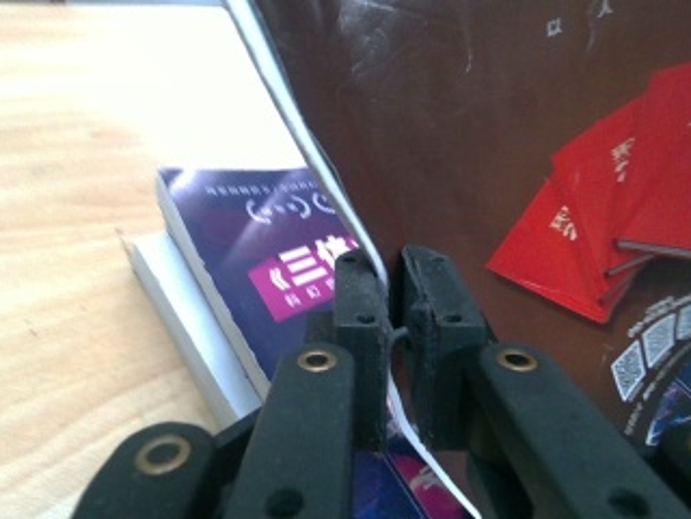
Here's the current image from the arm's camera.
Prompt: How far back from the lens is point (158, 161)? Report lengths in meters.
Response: 0.259 meters

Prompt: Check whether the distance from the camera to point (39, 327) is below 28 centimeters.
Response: yes

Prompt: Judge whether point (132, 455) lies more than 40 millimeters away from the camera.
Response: yes

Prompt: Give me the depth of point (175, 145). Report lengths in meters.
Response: 0.272 meters

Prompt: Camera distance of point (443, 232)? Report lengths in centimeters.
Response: 13.8 centimeters

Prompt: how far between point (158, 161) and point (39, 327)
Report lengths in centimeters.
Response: 11.8 centimeters

